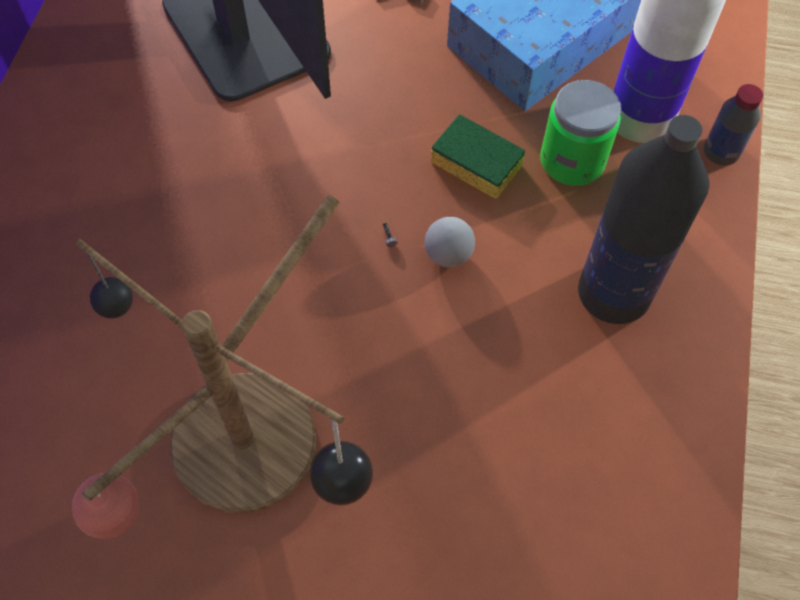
**which is deeper the ball at 341,475 or the jar at 580,132**
The jar, it's more distant.

**Depth estimate for the bottle at 644,223, please. Report lengths in m.**
Around 0.941 m.

**How long is the jar at 580,132 please? Report lengths in m.**
I'd guess 0.128 m.

**How wide is the ball at 341,475 from the gripper's point of view? Report lengths in m.**
I'd estimate 0.054 m.

**How far should the jaws open to grab the jar at 580,132? Report lengths in m.**
I'd say 0.081 m.

**Tell me the width of the bottle at 644,223 in the real world. Report lengths in m.**
About 0.084 m.

